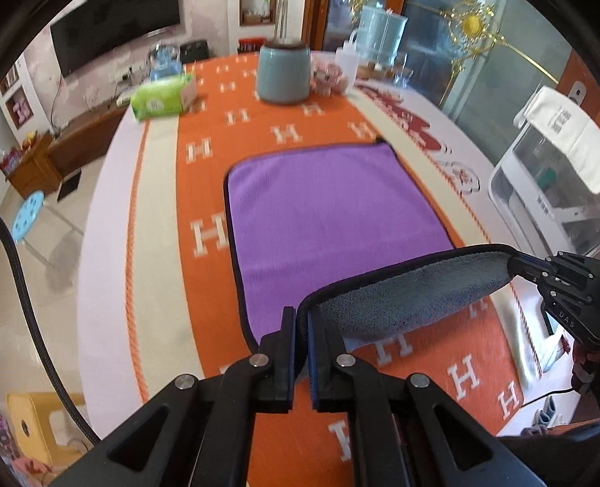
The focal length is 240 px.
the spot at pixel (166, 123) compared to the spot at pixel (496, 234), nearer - the spot at pixel (496, 234)
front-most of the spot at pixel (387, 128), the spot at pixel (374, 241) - the spot at pixel (374, 241)
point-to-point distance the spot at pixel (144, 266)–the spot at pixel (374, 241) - 28 centimeters
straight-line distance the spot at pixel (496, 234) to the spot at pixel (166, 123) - 68 centimeters
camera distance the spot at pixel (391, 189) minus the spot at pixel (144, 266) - 9 centimeters
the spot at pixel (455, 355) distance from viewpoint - 22 centimeters
